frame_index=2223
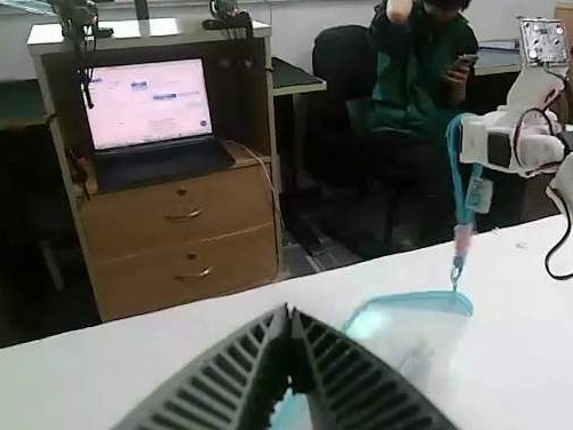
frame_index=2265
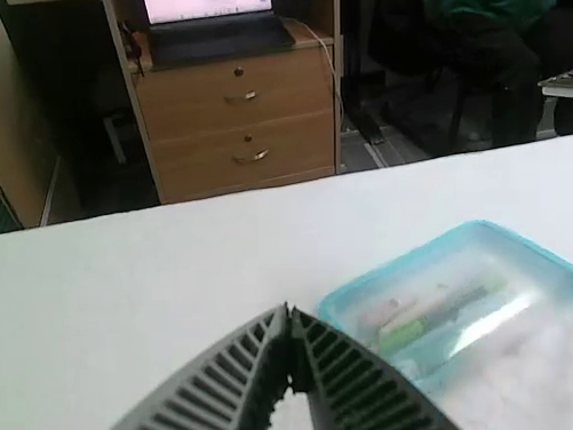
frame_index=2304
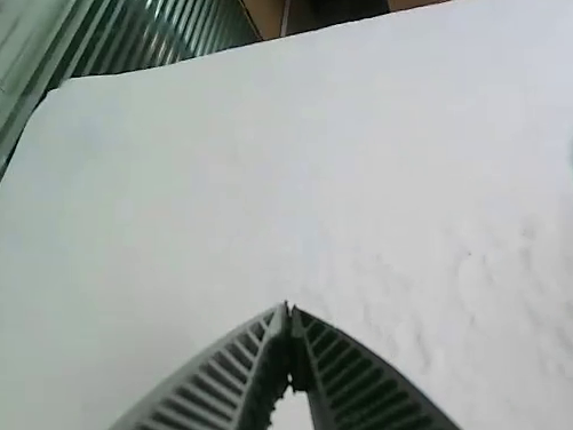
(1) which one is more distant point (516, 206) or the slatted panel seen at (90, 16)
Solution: slatted panel seen at (90, 16)
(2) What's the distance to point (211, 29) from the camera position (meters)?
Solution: 1.18
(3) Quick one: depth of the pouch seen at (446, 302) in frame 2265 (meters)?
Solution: 0.47
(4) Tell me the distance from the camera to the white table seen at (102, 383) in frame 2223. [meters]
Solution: 0.56
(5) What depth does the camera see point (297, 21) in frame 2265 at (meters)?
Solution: 1.55
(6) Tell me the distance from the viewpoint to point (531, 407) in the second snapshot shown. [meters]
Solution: 0.38
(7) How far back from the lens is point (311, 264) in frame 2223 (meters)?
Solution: 2.30
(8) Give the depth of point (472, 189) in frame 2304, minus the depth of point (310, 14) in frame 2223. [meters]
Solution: -2.25
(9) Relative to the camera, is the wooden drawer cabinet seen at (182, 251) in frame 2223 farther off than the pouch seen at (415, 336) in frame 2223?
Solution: yes
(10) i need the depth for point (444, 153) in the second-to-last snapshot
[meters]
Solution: 2.11
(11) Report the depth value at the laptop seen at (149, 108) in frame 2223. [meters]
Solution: 1.61
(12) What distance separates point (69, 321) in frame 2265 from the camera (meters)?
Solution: 0.49
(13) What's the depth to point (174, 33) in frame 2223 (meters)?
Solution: 1.32
